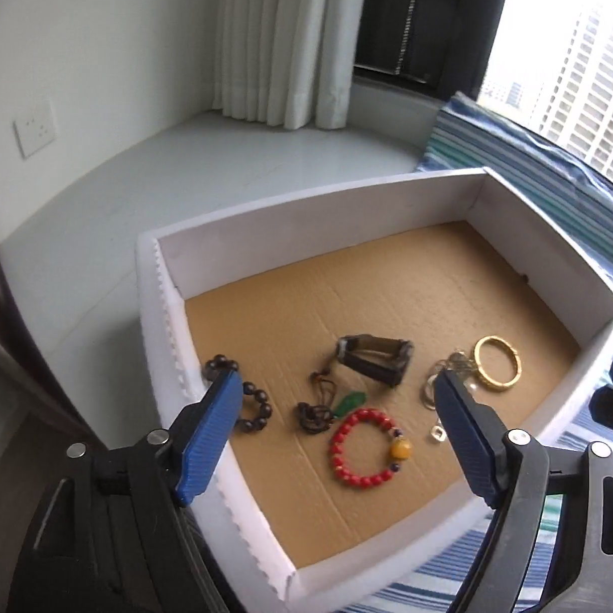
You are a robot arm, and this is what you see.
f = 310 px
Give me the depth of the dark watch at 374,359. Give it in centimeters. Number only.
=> 28.3
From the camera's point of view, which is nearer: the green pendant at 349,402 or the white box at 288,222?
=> green pendant
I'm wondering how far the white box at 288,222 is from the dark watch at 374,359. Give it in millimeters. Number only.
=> 162
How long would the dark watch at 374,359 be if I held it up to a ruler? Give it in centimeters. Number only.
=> 6.7
